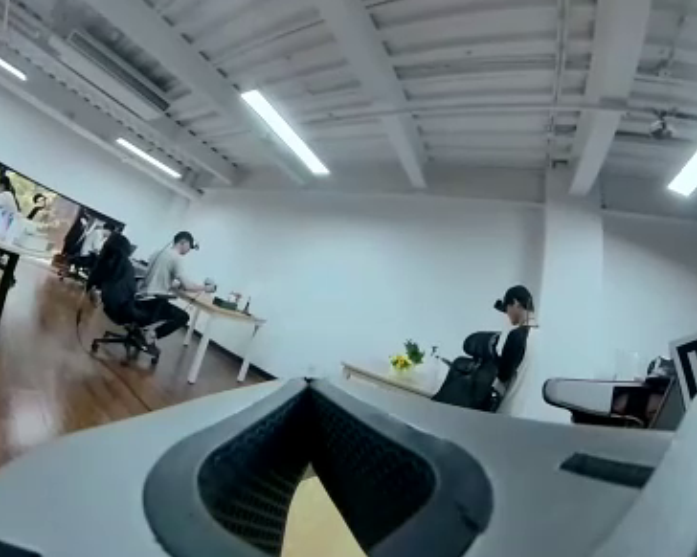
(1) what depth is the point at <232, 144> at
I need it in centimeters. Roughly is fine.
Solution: Around 354 cm.
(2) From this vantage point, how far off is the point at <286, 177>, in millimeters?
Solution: Around 3897 mm.
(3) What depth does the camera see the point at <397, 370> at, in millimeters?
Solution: Around 2030 mm.
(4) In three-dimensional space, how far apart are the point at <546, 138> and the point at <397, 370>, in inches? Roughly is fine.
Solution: Around 88 in.
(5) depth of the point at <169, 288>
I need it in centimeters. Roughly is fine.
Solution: Around 230 cm.
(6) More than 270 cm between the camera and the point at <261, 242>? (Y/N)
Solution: Y.
